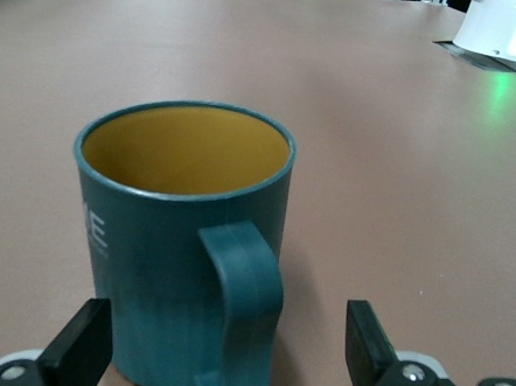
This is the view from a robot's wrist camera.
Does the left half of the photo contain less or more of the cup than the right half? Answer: More
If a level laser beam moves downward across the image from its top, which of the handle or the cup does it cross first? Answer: The cup
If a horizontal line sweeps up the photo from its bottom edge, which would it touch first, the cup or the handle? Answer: The handle
